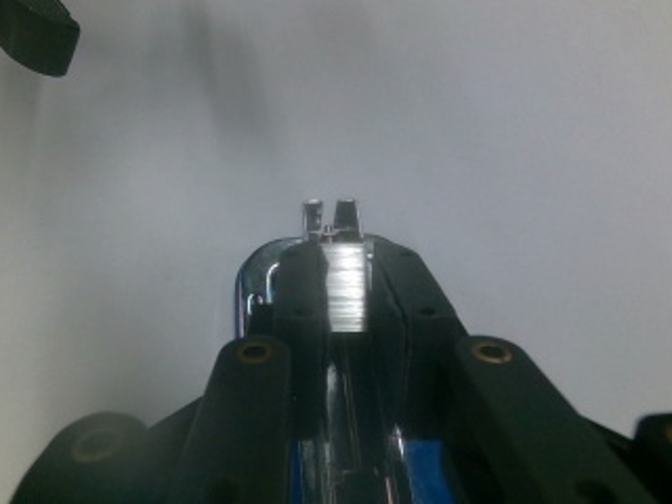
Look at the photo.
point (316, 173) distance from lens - 177 mm
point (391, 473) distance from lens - 81 mm
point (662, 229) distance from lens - 173 mm
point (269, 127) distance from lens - 188 mm
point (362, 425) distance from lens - 84 mm
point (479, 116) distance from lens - 198 mm
